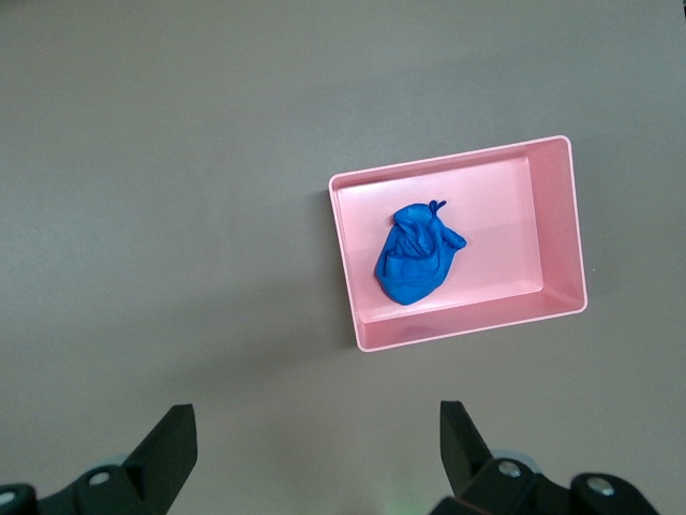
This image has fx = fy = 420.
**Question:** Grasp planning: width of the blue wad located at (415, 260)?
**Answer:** 13.2cm

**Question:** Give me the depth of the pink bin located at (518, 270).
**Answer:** 65.2cm

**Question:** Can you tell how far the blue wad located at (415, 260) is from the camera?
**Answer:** 61.4cm

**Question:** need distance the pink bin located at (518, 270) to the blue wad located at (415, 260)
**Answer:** 17.4cm

